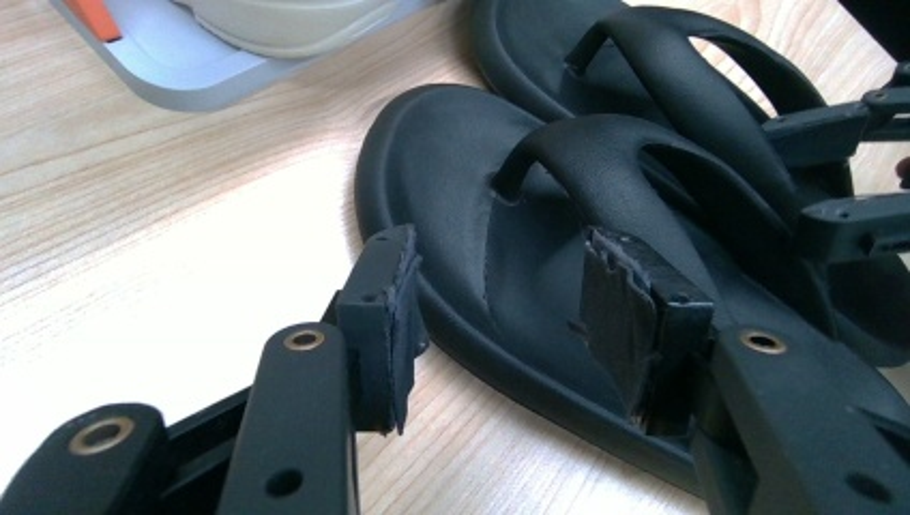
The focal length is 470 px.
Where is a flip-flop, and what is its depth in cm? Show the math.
Pixel: (501, 219)
Edge pixels: (506, 391), (663, 130)
Apparent size = sqrt((663 - 506)**2 + (391 - 130)**2) = 305 px
Actual size ~ 11.1 cm
Distance from the camera = focal length * actual size / apparent size = 470 * 11.1 / 305 = 17.1 cm
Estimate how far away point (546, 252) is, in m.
0.182
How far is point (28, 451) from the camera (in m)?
0.124
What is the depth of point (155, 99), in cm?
16.7
